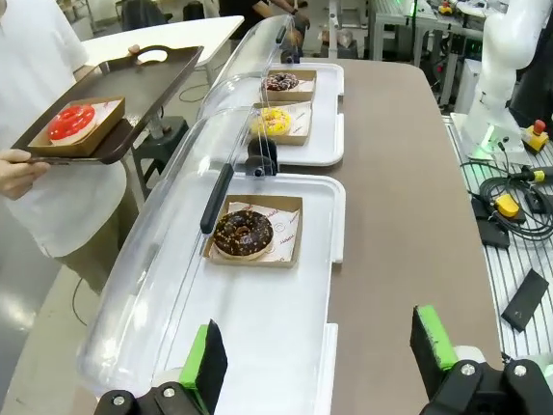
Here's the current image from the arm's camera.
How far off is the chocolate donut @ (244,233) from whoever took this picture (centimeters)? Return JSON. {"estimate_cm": 53.8}
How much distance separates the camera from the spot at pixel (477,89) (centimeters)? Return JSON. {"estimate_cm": 84.0}
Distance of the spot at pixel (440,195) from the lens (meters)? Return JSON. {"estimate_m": 0.609}
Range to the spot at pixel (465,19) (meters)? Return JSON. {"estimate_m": 1.893}
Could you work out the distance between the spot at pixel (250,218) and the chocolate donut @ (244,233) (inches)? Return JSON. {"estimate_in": 1.2}
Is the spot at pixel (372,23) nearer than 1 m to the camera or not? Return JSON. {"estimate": false}
